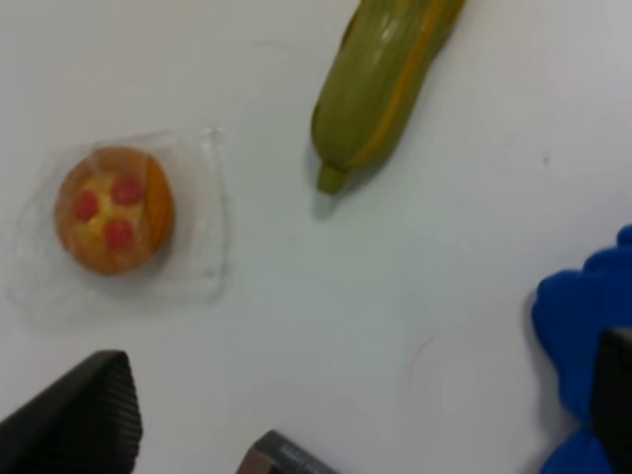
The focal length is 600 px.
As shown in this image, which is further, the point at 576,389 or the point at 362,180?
the point at 362,180

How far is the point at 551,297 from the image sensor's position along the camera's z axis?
0.887ft

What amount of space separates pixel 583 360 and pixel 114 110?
296 millimetres

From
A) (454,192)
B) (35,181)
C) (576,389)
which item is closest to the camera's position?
(576,389)

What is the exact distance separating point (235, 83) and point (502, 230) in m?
0.17

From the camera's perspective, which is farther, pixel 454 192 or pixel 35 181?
pixel 35 181

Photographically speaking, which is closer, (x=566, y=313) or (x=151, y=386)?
(x=566, y=313)

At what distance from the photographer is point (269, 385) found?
0.34 metres

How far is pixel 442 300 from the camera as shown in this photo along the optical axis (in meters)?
0.32

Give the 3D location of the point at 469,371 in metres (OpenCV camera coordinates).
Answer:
(0.077, 0.068, 0.312)

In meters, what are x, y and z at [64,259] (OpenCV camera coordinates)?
(-0.160, 0.012, 0.378)

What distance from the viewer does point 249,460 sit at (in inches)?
11.88

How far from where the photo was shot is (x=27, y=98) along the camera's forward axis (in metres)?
0.39

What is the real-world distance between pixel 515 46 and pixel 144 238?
21.4cm

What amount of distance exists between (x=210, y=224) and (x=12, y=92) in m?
0.17

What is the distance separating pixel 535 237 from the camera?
0.31 metres

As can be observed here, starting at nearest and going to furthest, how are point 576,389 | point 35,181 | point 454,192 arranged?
point 576,389 → point 454,192 → point 35,181

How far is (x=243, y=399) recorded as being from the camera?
1.124 feet

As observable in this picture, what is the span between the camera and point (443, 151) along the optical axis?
31.9 cm

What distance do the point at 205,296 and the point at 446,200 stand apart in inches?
5.86

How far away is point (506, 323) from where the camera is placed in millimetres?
308

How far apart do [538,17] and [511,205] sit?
0.10 metres

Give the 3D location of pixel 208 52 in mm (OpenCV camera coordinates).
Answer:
(-67, -112, 358)
